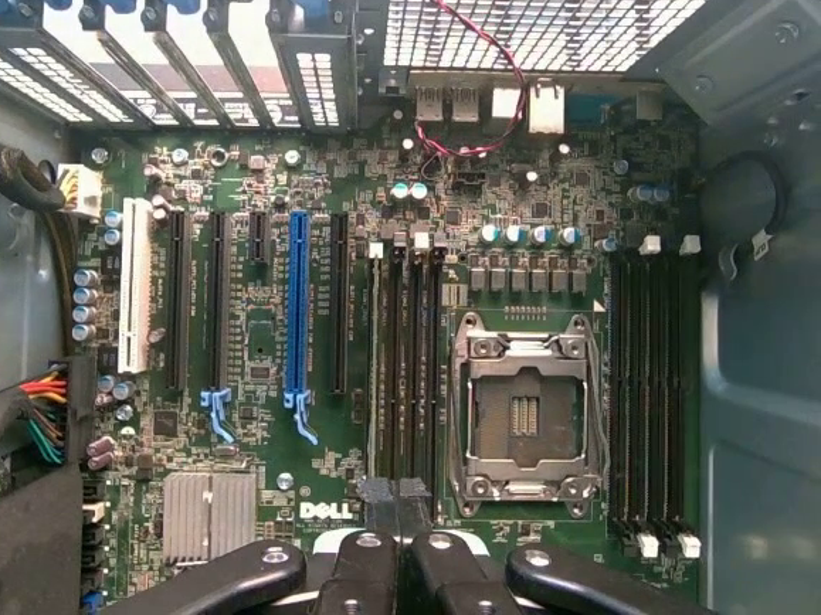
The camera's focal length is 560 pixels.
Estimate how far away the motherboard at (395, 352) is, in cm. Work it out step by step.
Real size ≈ 31.2 cm
Edge pixels: (92, 354), (695, 351)
Size in pixels = √((695 − 92)² + (354 − 351)²) = 603 px
Distance from the camera = focal length × real size / size in pixels = 560 × 31.2 / 603 = 29.0 cm
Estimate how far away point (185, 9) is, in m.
0.180
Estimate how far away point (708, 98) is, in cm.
23.2
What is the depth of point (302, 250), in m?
0.280
